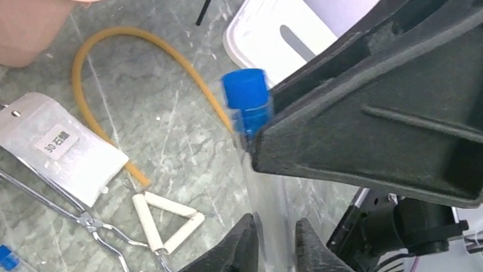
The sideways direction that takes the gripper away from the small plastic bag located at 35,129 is right.
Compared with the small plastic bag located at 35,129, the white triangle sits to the right in the photo.
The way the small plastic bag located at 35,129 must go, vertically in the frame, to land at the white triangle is down.
